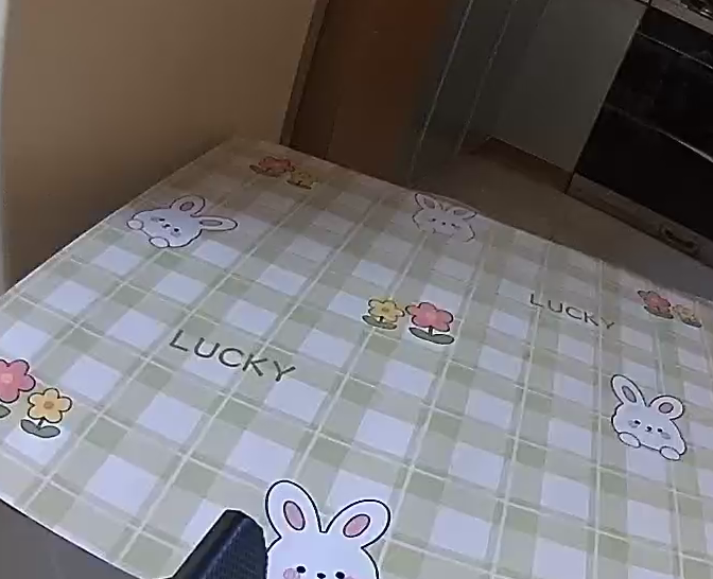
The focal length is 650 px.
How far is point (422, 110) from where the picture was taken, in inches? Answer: 60.8 inches
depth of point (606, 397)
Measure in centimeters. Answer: 52.1 centimeters
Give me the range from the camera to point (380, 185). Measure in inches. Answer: 30.1 inches
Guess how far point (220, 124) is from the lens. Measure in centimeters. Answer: 79.2 centimeters
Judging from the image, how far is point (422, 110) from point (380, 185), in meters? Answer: 0.850 meters
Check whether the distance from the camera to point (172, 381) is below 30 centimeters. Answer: no
